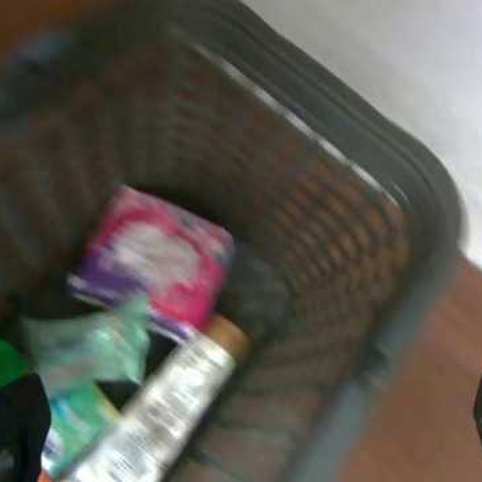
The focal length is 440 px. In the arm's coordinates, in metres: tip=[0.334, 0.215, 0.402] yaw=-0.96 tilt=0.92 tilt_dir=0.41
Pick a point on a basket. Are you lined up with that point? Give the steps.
Basket: pixel (164, 99)
Spot straight below the gripper: (165, 431)
Error right in the picture ≈ -0.037 m
Error up in the picture ≈ 0.281 m
Picture right, in the arm's axes = (cos(yaw), sin(yaw)) = (cos(-0.96), sin(-0.96)) = (0.574, -0.819)
Picture up, in the arm's axes = (-sin(yaw), cos(yaw)) = (0.819, 0.574)
Move = error right × picture right + error up × picture up = -0.037 × (0.574, -0.819) + 0.281 × (0.819, 0.574) = (0.209, 0.192) m
New position = tip + move = (0.334, 0.215) + (0.209, 0.192) = (0.543, 0.407) m
Distance to move = √(0.209² + 0.192²) = 0.284 m
Lined up (within 0.02 m)? 0.284 ≥ 0.02, so no
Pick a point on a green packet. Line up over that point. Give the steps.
Green packet: pixel (83, 410)
Spot straight below the gripper: (165, 431)
Error right in the picture ≈ -0.076 m
Error up in the picture ≈ 0.017 m
Picture right, in the arm's axes = (cos(yaw), sin(yaw)) = (cos(-0.96), sin(-0.96)) = (0.574, -0.819)
Picture up, in the arm's axes = (-sin(yaw), cos(yaw)) = (0.819, 0.574)
Move = error right × picture right + error up × picture up = -0.076 × (0.574, -0.819) + 0.017 × (0.819, 0.574) = (-0.030, 0.072) m
New position = tip + move = (0.334, 0.215) + (-0.030, 0.072) = (0.304, 0.287) m
Distance to move = √((-0.030)² + 0.072²) = 0.078 m
Already lined up (within 0.02 m)? 0.078 ≥ 0.02, so no
